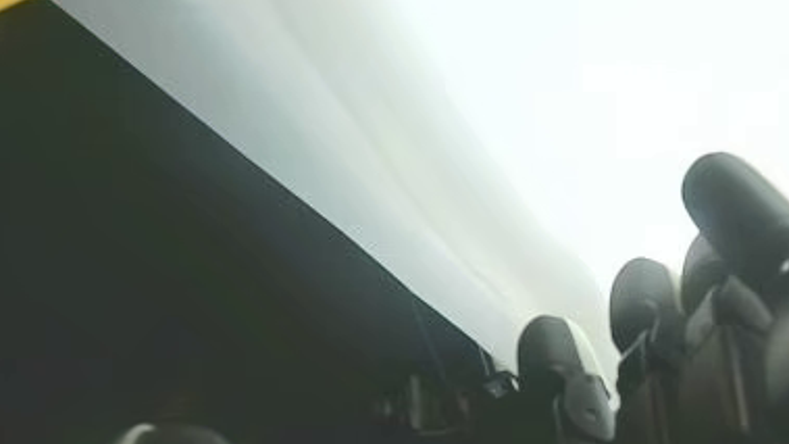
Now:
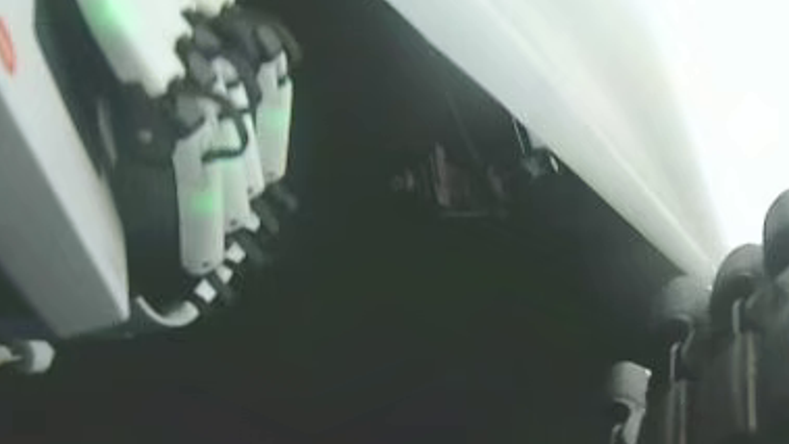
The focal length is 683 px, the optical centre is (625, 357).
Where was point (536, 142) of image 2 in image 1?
[497, 366]
